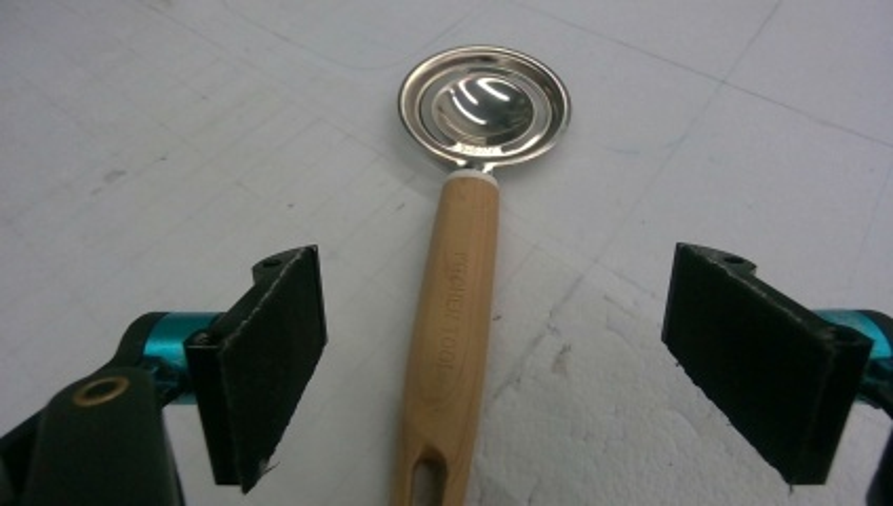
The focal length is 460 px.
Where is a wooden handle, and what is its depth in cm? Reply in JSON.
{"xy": [451, 332], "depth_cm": 13.4}
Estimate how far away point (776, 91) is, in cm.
20.9
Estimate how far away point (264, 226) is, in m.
0.179
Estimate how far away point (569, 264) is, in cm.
16.5
